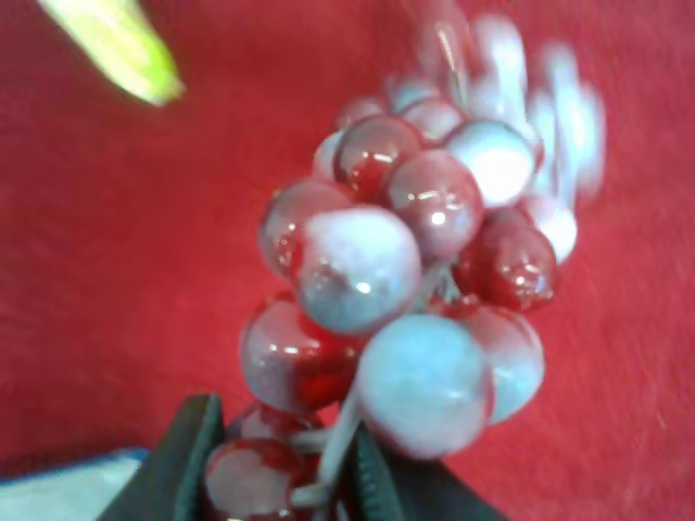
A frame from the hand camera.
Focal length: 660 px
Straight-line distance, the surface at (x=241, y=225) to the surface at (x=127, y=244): 4.9 centimetres.
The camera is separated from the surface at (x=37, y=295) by 28.3 centimetres.
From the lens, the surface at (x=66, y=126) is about 27.2 centimetres away.
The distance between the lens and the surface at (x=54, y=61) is 26.9 centimetres.
